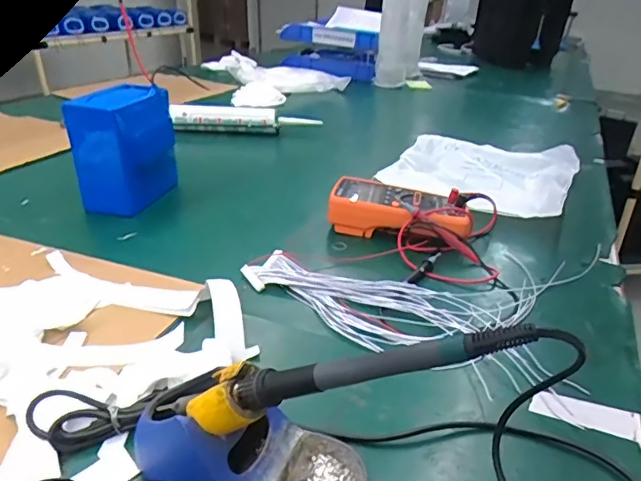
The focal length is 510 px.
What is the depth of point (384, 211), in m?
0.652
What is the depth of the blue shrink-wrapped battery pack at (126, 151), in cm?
69.6
